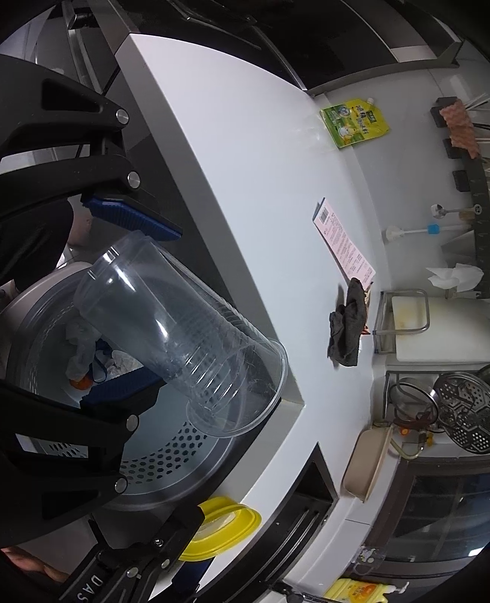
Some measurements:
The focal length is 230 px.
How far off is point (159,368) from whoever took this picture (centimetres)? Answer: around 10.1 cm
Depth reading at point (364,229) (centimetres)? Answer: around 56.2 cm
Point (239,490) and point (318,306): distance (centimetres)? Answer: around 24.2 cm
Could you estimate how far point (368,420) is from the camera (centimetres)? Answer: around 56.2 cm
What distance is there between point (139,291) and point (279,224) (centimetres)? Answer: around 18.1 cm
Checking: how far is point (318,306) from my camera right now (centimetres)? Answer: around 28.8 cm
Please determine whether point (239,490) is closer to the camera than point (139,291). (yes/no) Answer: no
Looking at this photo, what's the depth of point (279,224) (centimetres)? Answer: around 23.2 cm
